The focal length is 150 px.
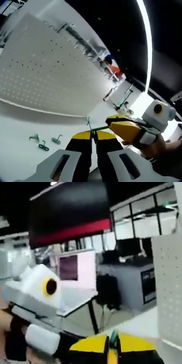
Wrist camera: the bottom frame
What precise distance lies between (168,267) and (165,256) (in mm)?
32

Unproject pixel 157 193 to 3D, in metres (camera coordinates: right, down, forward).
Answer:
(1.726, -2.105, 3.365)

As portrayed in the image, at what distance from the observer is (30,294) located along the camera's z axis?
16.9 cm

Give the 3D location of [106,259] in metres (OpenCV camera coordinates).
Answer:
(0.310, -0.281, 3.129)

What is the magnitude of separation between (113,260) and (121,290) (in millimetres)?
672

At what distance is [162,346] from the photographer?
43.8 centimetres

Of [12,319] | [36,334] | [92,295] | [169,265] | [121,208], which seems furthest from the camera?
[121,208]

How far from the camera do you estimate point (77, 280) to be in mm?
903

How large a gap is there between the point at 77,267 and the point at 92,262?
120mm

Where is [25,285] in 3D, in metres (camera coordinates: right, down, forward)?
(-0.078, 0.016, 0.170)

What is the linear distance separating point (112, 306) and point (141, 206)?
305.6 centimetres

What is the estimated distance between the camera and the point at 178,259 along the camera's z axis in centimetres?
35.1

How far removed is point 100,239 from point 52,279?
19.092 feet

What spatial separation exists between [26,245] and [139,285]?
4273mm

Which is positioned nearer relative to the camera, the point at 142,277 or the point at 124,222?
the point at 142,277

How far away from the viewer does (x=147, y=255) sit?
3.390m

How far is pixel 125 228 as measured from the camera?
16.005 feet

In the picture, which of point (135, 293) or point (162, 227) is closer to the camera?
point (135, 293)

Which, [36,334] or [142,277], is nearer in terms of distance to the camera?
[36,334]

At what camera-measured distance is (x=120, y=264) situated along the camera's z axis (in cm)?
272.8

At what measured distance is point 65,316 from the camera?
2.104 feet

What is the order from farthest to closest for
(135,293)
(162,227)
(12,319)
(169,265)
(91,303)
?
(162,227), (135,293), (91,303), (169,265), (12,319)

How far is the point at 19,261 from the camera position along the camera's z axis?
0.618 ft
